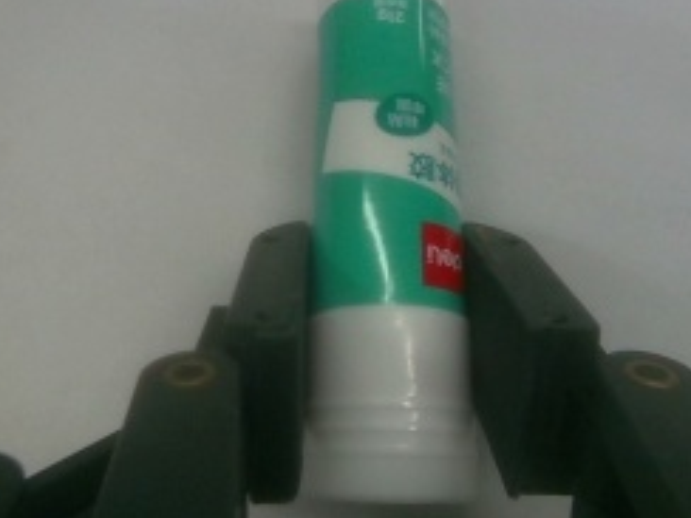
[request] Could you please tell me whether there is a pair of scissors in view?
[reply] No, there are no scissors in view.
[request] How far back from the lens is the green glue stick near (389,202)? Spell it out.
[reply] eight centimetres
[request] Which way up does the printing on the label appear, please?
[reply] Upside down
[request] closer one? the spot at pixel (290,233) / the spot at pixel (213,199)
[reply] the spot at pixel (290,233)
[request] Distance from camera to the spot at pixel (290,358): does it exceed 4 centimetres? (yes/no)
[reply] yes
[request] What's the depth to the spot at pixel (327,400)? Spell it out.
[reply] eight centimetres
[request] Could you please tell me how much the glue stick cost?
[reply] I'm afraid I can't tell its price from the photo.
